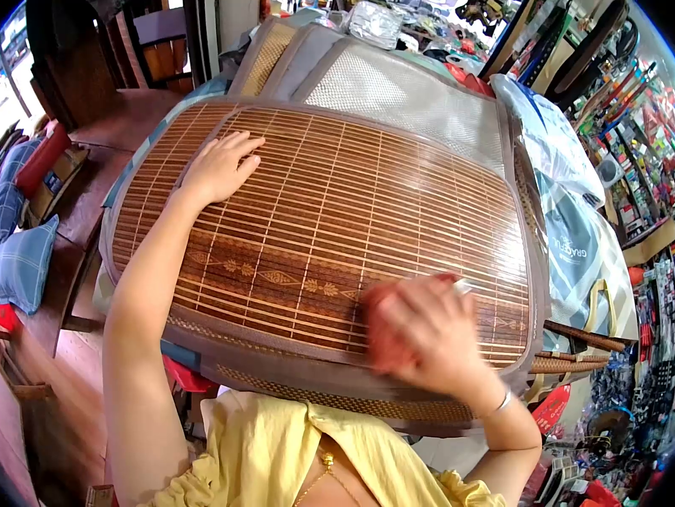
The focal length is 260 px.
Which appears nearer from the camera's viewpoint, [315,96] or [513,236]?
[513,236]

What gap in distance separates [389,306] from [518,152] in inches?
22.31

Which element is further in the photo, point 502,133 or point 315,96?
point 502,133

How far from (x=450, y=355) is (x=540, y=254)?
0.364 metres

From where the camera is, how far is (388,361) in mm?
259

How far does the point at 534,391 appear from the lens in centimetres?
42.4

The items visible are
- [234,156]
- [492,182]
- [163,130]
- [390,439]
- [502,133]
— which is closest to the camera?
[390,439]

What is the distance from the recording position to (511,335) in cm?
31.9

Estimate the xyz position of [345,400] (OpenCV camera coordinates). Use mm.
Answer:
(13, 215, 337)

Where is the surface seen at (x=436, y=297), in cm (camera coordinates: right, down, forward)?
(11.1, 4.9, 27.1)

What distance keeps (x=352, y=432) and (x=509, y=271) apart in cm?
33.8

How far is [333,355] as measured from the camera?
29.6 cm

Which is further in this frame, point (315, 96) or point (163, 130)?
point (315, 96)

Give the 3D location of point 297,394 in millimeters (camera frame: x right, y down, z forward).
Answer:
(-58, 207, 338)

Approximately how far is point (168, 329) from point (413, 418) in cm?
40.8

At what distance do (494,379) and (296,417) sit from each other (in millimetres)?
240

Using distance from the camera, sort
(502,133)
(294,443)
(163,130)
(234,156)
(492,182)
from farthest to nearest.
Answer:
(502,133) → (492,182) → (163,130) → (234,156) → (294,443)

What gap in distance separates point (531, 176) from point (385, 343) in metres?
0.567

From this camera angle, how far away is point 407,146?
42.8 centimetres

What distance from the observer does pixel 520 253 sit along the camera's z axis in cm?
37.6

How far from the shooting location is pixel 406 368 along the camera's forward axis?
0.849 feet

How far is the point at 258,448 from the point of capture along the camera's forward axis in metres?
0.190

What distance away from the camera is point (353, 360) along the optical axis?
0.976ft
